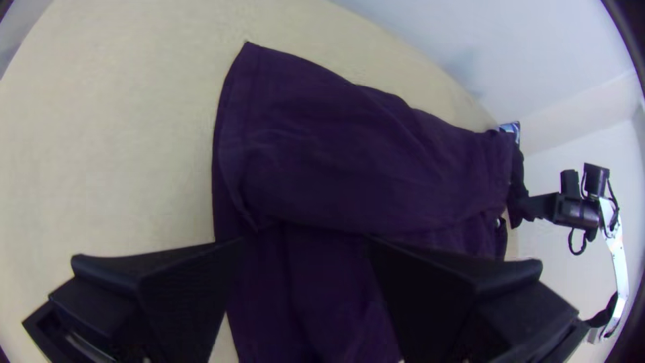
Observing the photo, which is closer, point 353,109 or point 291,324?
point 291,324

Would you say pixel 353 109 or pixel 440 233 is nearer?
pixel 353 109

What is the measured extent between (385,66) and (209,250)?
13.45 inches

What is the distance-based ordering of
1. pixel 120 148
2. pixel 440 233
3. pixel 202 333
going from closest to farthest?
pixel 202 333 → pixel 120 148 → pixel 440 233

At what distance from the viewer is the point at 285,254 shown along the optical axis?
0.585ft

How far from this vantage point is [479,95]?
58.2 centimetres

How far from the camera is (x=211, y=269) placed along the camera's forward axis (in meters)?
0.076

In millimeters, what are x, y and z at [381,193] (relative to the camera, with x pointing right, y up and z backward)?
(69, -7, -205)

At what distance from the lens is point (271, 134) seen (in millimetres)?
183

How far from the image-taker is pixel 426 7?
1.002 feet

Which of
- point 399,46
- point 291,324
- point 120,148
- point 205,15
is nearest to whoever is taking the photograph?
point 120,148

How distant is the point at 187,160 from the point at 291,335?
0.163 m

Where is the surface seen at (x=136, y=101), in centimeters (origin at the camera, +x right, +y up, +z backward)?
(-14.1, 7.1, -14.6)

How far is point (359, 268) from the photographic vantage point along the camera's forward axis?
0.619 ft

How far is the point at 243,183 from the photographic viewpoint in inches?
6.81

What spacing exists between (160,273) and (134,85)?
184mm

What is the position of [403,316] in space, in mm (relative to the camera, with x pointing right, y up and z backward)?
(38, -51, -75)

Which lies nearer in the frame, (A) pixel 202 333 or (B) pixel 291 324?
(A) pixel 202 333

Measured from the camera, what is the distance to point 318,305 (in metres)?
0.170

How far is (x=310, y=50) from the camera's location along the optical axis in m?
0.241

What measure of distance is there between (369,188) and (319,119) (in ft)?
0.246

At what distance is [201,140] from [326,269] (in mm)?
144

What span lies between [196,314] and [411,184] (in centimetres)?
22.4
